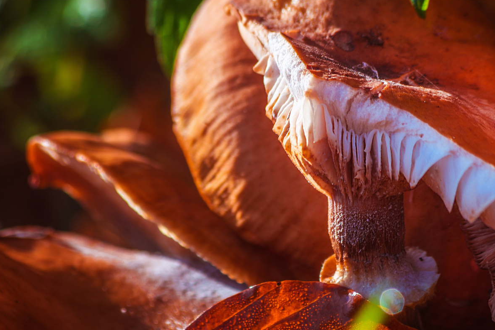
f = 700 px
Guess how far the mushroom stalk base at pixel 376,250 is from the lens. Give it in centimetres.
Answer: 11.7 centimetres.
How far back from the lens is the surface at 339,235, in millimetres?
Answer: 117 millimetres.
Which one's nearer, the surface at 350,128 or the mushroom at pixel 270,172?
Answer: The surface at 350,128.
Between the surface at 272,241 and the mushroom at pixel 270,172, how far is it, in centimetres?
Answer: 1.3 centimetres.
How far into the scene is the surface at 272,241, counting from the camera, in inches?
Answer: 5.3 inches.
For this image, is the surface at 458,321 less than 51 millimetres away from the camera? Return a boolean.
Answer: False
